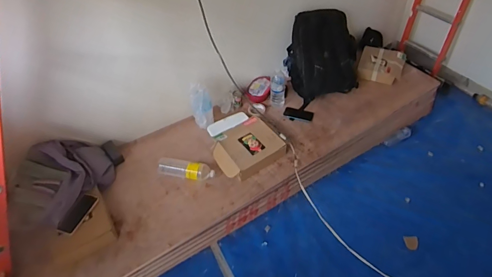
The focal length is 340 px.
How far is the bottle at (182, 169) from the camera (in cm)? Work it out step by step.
Edges: (157, 165), (215, 174)
True size parallel to the image plane ~ 26.5 cm
Apparent size = sqrt((215 - 157)**2 + (174 - 165)**2) = 59 px
Depth = focal length * true size / apparent size = 340 * 26.5 / 59 = 152.7 cm
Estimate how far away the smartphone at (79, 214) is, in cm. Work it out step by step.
Edges: (93, 194), (62, 234)
True size parallel to the image plane ~ 19.9 cm
Apparent size = sqrt((93 - 62)**2 + (234 - 194)**2) = 51 px
Depth = focal length * true size / apparent size = 340 * 19.9 / 51 = 132.7 cm
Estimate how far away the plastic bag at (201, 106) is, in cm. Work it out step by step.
Edges: (195, 84), (206, 129)
True size parallel to the image plane ~ 23.7 cm
Apparent size = sqrt((206 - 195)**2 + (129 - 84)**2) = 46 px
Depth = focal length * true size / apparent size = 340 * 23.7 / 46 = 175.2 cm
